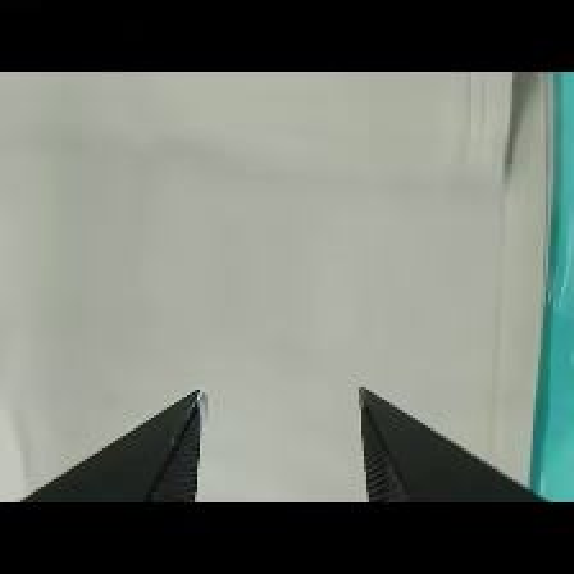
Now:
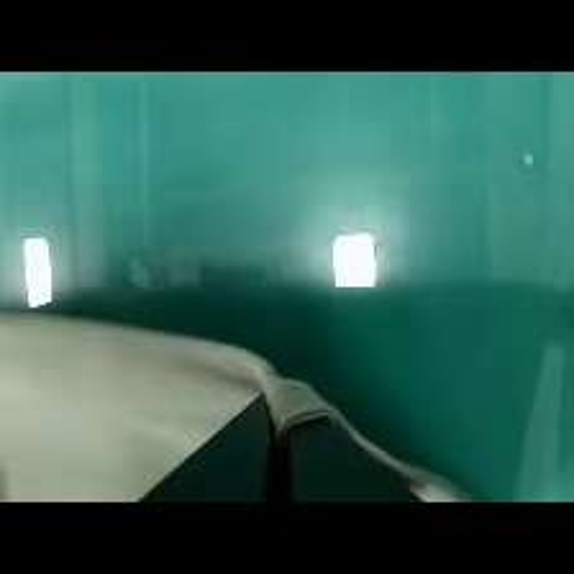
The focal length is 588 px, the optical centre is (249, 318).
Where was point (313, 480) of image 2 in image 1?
on the gripper
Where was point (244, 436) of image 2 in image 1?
on the gripper
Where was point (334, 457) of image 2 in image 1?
on the gripper
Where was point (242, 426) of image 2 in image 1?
on the gripper
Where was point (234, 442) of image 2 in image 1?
on the gripper
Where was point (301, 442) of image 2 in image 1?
on the gripper
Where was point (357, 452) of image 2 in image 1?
on the gripper
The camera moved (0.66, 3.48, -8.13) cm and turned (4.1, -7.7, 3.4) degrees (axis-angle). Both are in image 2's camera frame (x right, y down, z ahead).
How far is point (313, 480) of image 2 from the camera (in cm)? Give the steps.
Match in image 1: it moves with the camera, so can't triangulate
Depth ≈ 11.9 cm
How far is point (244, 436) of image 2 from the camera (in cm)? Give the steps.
Match in image 1: it moves with the camera, so can't triangulate
Depth ≈ 13.6 cm
